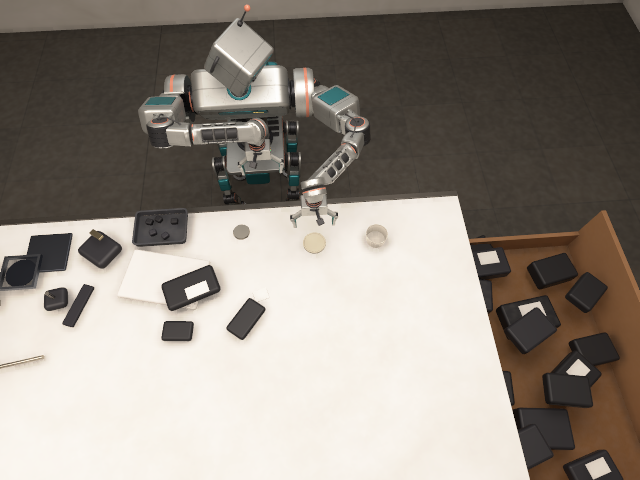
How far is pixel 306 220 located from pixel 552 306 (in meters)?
1.432

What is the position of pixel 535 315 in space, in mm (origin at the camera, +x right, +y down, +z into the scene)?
(1088, 381, 2246)

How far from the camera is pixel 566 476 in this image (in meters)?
2.156

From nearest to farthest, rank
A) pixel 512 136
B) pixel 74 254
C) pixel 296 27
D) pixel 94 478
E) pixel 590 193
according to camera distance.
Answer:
1. pixel 94 478
2. pixel 74 254
3. pixel 590 193
4. pixel 512 136
5. pixel 296 27

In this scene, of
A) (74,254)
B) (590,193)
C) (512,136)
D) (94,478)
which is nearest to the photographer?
(94,478)

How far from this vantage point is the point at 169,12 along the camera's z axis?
3510mm

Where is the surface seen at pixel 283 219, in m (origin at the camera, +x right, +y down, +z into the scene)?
(-0.165, -0.092, 2.006)

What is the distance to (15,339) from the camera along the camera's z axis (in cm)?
175.8

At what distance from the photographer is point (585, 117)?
319.2 centimetres

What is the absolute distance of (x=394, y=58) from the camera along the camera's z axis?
3448 millimetres

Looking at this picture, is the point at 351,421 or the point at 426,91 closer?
the point at 351,421

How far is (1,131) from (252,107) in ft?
7.632

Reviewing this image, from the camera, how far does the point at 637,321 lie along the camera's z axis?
2178 millimetres

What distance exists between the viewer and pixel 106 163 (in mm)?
2992

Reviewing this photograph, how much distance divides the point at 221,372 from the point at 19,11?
3.417 metres

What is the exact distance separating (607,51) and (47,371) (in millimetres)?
4247

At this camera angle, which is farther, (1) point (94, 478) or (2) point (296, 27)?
(2) point (296, 27)

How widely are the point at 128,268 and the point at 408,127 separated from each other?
212.1 cm

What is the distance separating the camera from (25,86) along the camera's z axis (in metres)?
3.299

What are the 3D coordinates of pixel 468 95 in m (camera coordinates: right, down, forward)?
(1.095, -1.065, 3.280)

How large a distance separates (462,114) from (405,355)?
6.916ft

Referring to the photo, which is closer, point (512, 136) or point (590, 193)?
point (590, 193)

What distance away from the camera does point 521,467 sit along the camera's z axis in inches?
61.63
